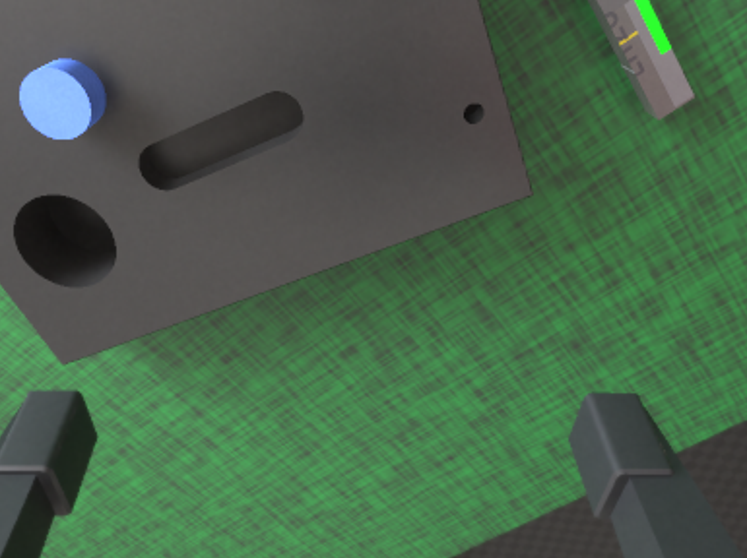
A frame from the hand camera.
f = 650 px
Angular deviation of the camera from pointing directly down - 28°
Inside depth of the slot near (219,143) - 0.3 inches
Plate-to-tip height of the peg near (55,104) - 0.4 inches
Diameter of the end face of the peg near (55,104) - 0.6 inches
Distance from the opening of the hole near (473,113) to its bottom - 0.3 inches
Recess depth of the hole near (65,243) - 0.8 inches
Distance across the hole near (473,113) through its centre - 0.2 inches
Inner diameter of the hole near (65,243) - 1.0 inches
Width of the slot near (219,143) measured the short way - 0.5 inches
